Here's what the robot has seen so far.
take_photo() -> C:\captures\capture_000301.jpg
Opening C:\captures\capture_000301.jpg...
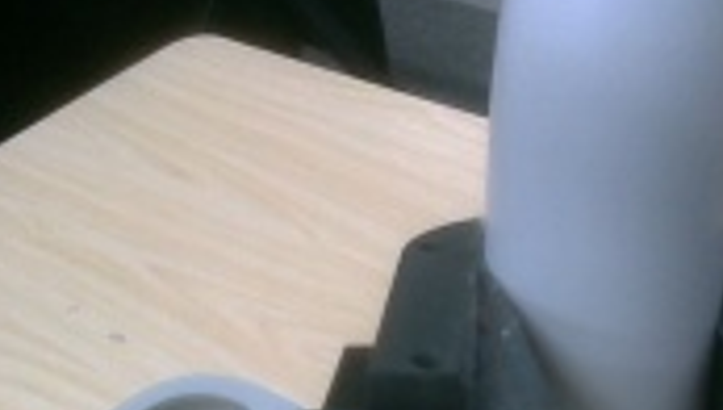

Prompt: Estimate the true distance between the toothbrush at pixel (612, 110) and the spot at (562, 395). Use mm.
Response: 29mm

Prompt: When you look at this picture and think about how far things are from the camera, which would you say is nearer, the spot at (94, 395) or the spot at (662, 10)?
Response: The spot at (662, 10)

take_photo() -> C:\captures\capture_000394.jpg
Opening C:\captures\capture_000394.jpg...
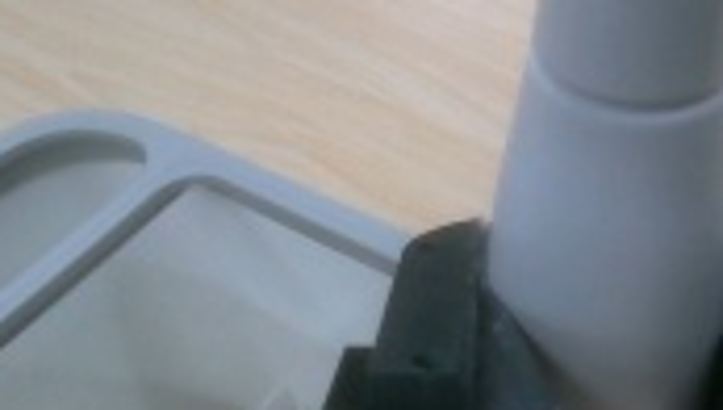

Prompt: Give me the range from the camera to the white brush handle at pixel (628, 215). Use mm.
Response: 78mm

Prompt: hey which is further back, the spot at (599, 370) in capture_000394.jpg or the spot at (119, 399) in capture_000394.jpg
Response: The spot at (119, 399) in capture_000394.jpg

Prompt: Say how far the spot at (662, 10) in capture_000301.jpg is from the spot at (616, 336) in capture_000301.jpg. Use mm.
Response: 31mm

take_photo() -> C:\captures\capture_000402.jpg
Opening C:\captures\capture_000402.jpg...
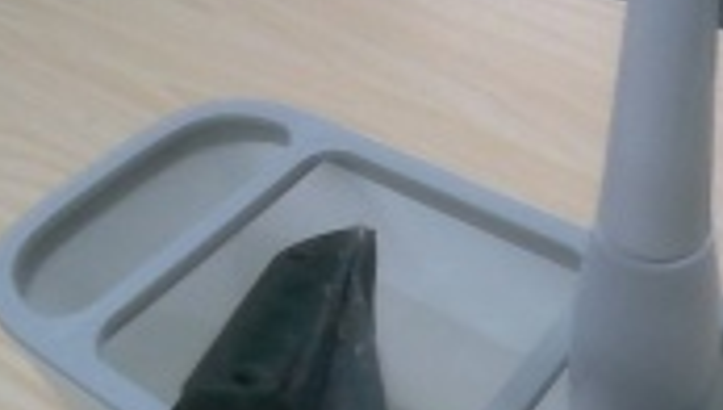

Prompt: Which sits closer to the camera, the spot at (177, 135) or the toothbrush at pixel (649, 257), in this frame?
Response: The toothbrush at pixel (649, 257)

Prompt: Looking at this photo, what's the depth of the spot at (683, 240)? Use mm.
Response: 116mm

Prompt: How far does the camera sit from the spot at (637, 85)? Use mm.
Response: 109mm

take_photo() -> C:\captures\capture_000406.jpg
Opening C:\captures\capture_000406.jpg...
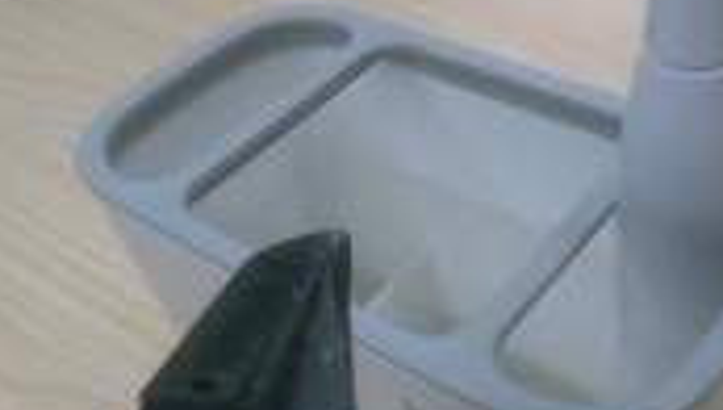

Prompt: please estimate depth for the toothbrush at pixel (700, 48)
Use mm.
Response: 127mm

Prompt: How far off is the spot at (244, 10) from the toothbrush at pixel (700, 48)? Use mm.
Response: 373mm

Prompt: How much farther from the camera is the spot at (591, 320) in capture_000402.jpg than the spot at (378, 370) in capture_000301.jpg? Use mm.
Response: 57mm

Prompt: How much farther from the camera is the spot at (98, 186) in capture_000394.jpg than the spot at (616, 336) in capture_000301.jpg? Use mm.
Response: 99mm

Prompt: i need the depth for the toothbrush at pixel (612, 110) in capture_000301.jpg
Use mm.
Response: 78mm

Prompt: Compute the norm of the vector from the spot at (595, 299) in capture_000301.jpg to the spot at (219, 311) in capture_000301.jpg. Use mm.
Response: 336mm

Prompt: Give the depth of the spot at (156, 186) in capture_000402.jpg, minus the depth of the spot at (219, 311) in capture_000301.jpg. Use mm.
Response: -188mm

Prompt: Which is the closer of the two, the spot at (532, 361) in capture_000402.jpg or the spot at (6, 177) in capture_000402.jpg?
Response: The spot at (532, 361) in capture_000402.jpg

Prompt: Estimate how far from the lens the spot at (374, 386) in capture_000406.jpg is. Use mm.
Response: 164mm

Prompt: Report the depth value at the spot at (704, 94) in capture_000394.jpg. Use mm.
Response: 75mm

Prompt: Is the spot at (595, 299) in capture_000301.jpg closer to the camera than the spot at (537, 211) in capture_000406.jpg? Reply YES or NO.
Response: YES

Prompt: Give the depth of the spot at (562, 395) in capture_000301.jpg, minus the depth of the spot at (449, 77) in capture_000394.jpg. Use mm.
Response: -272mm

